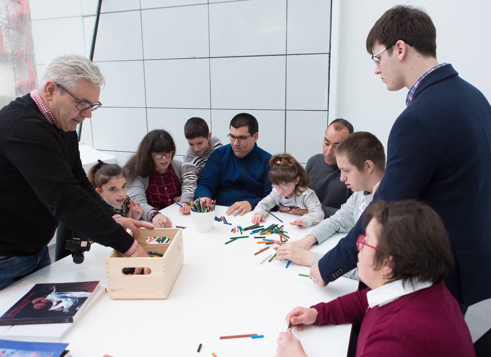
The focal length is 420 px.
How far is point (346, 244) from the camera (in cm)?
124.1
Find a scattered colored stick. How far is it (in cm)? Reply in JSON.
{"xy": [237, 336], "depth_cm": 110.9}
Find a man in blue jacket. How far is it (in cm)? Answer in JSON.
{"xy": [237, 169], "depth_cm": 230.6}
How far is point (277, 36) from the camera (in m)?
2.658
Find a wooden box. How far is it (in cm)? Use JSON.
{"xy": [156, 265], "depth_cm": 123.7}
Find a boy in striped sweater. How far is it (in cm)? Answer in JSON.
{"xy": [196, 157], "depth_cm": 240.8}
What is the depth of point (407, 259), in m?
0.963
